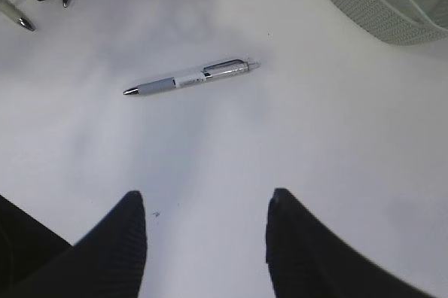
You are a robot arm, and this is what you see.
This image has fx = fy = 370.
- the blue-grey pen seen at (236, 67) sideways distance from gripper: right: 39 mm
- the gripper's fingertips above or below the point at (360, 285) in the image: above
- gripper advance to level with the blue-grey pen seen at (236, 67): 290 mm
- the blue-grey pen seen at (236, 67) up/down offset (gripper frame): down: 38 mm
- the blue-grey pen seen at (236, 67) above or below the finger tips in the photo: above
